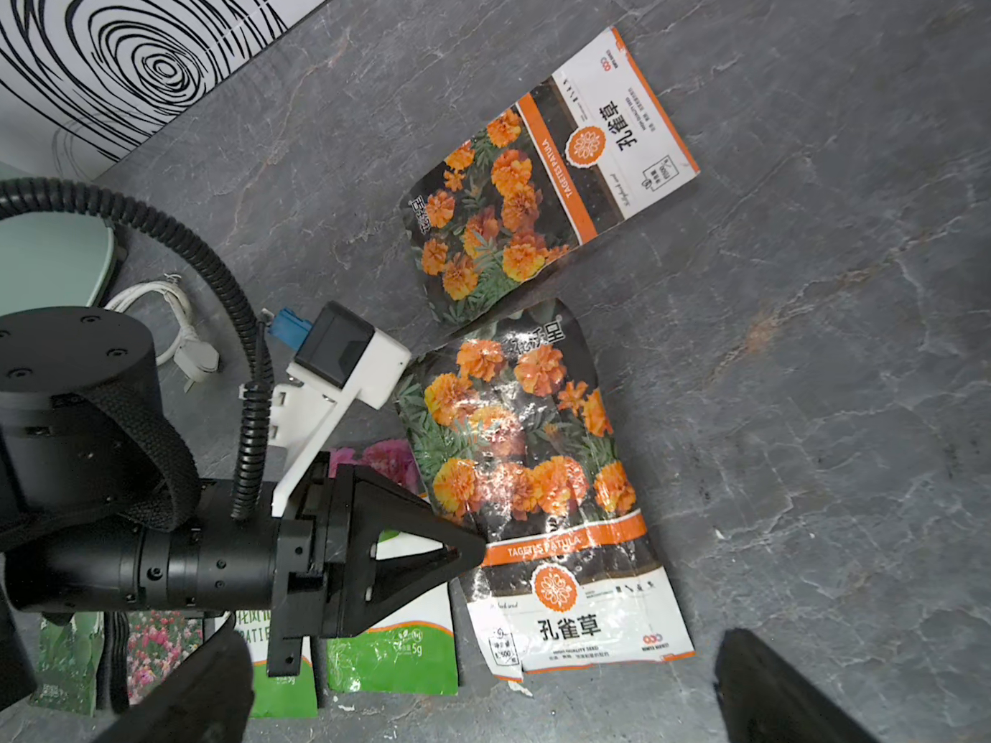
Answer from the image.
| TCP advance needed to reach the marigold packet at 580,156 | 0.25 metres |
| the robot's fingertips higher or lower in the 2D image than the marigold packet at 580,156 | Lower |
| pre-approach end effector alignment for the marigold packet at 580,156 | Right 0.05 metres, up 0.07 metres |
